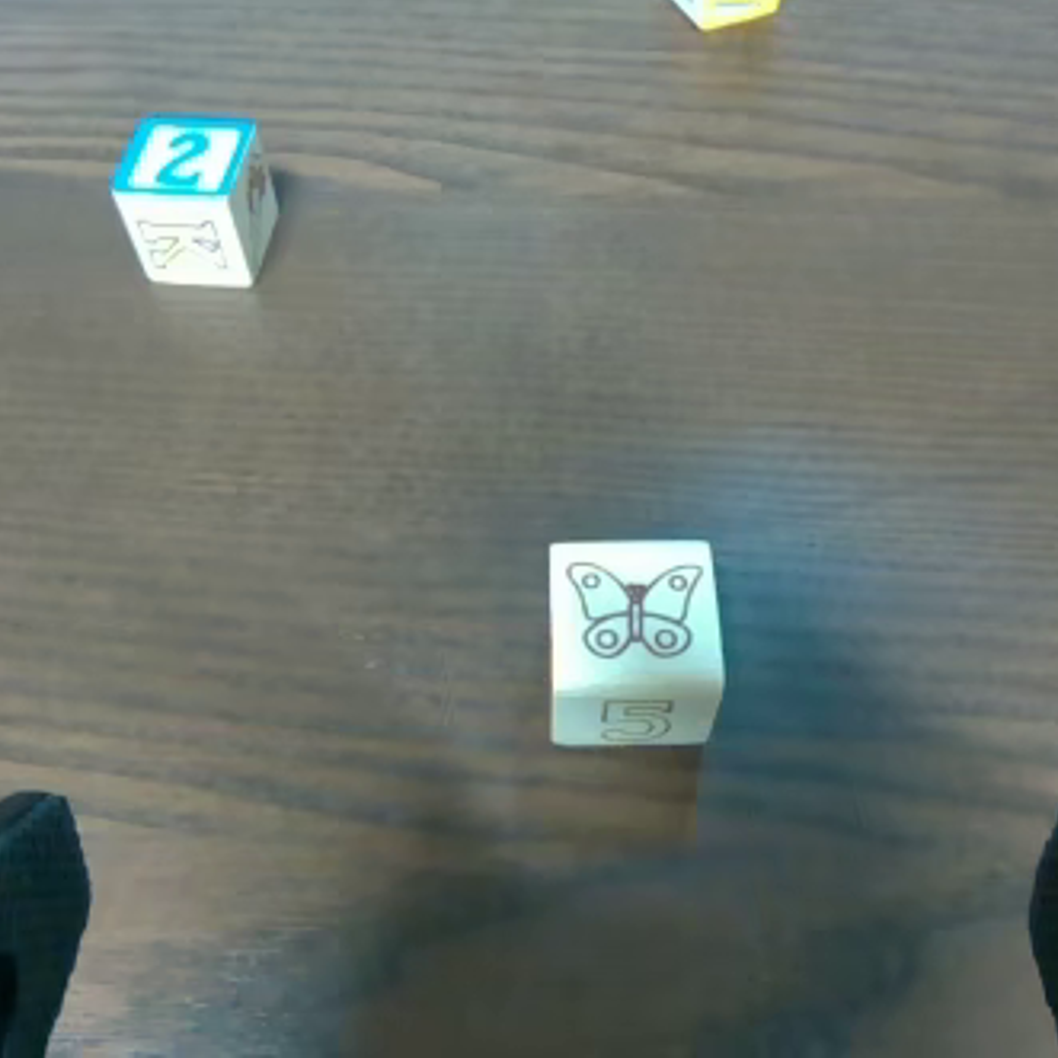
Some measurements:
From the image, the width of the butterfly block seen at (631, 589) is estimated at 3 centimetres.
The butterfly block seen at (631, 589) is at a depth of 19 centimetres.
